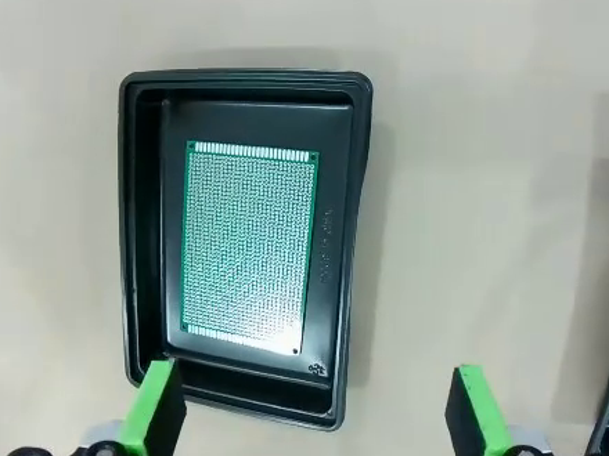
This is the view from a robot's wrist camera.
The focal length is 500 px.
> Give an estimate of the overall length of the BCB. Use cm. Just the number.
11.9
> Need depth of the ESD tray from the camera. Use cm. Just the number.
28.7
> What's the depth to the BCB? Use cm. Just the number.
28.4
